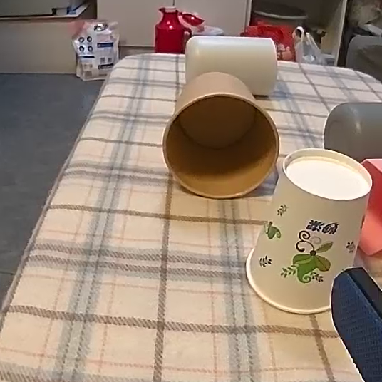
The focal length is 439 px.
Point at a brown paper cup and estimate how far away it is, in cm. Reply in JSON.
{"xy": [221, 136], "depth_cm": 40.7}
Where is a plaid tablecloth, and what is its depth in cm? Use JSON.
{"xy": [152, 346], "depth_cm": 22.3}
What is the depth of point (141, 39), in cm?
202.0
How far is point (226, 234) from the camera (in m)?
0.307
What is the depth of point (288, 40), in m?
1.864
